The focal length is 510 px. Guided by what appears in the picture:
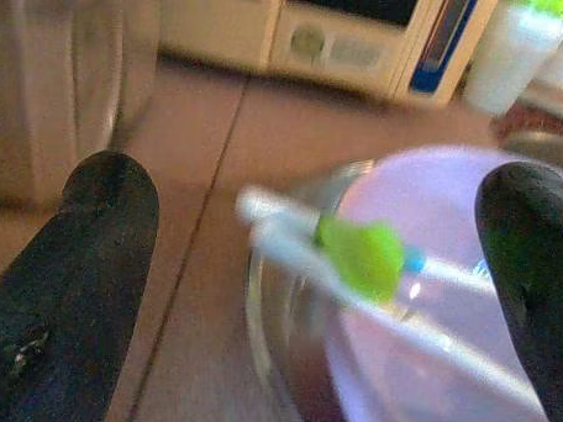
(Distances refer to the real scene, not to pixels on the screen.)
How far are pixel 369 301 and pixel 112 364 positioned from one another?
65 mm

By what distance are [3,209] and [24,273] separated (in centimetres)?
16.4

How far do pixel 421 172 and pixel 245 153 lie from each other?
11.2 centimetres

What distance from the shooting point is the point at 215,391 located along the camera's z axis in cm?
17.1

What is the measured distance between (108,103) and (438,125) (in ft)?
0.768

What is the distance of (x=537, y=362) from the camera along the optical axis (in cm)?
7.9

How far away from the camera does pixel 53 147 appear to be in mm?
182

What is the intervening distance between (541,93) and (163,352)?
0.411m

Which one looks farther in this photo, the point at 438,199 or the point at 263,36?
the point at 263,36

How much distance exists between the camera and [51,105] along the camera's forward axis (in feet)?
0.560

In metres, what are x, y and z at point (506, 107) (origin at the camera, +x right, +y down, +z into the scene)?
(0.176, -0.081, 0.384)

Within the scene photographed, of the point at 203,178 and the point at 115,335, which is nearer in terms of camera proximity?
the point at 115,335

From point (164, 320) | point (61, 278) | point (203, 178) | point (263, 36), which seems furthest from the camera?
point (263, 36)

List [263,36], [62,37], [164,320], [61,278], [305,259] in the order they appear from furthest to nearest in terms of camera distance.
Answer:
[263,36]
[164,320]
[62,37]
[305,259]
[61,278]

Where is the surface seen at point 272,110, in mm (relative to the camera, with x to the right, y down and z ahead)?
(-6, -62, 306)

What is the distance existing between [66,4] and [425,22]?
201 mm

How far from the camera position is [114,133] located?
8.52 inches

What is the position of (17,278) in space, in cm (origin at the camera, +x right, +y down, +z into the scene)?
(-3.3, 0.8, 6.3)

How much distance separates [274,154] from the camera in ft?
0.904

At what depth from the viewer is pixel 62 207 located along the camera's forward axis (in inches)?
3.09

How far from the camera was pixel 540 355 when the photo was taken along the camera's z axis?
0.079 meters

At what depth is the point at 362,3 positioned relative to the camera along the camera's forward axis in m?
0.271

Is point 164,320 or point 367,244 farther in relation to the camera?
point 164,320
